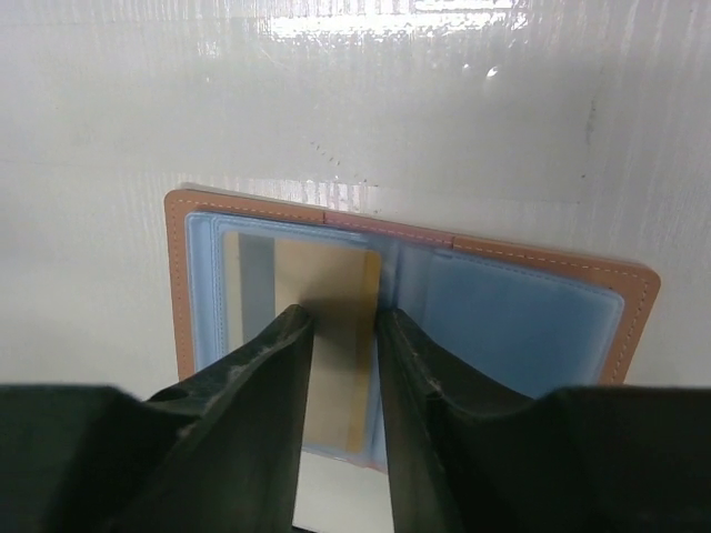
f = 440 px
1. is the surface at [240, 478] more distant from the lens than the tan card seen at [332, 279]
no
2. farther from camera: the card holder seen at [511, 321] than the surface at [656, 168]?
yes
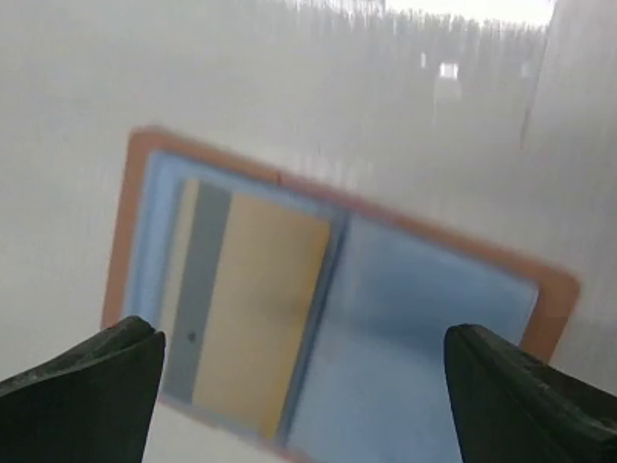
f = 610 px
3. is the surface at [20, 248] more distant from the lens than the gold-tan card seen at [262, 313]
yes
